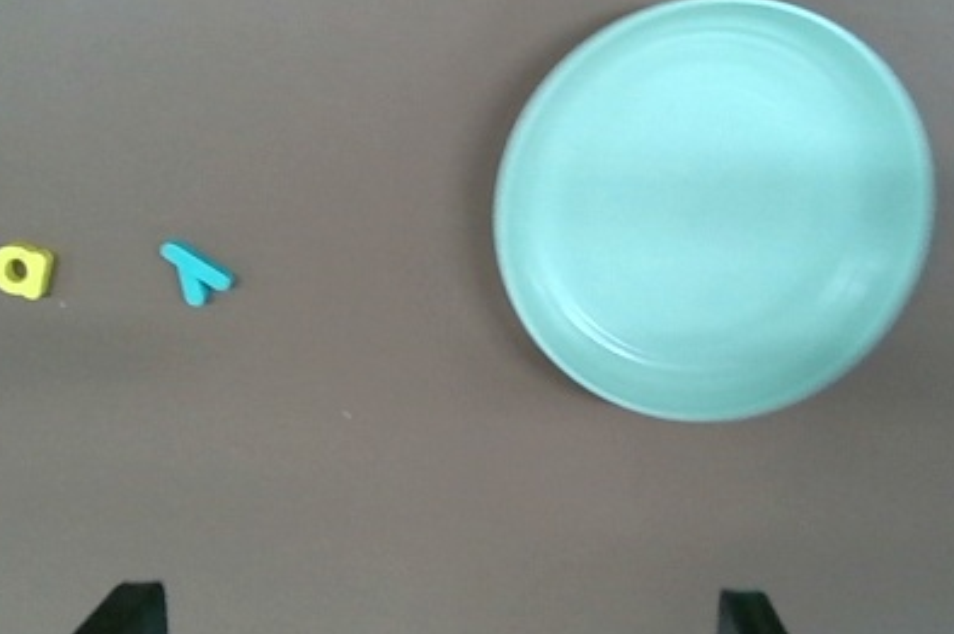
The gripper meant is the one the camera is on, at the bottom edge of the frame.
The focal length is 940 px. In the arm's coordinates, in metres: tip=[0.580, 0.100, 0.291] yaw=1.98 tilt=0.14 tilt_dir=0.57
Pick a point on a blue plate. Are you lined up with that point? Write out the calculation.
Blue plate: at (717, 194)
Going straight down, the gripper lands at: (468, 238)
Error right in the picture: about 0.118 m
Error up in the picture: about 0.020 m
Picture right, in the arm's axes = (cos(yaw), sin(yaw)) = (cos(1.98), sin(1.98)) = (-0.398, 0.917)
Picture up, in the arm's axes = (-sin(yaw), cos(yaw)) = (-0.917, -0.398)
Move = error right * picture right + error up * picture up = 0.118 * (-0.398, 0.917) + 0.020 * (-0.917, -0.398) = (-0.065, 0.100) m
New position = tip + move = (0.580, 0.100) + (-0.065, 0.100) = (0.515, 0.200) m
Length of the move = sqrt((-0.065)^2 + 0.100^2) = 0.119 m
Lined up (within 0.02 m)? 0.119 >= 0.02, so no
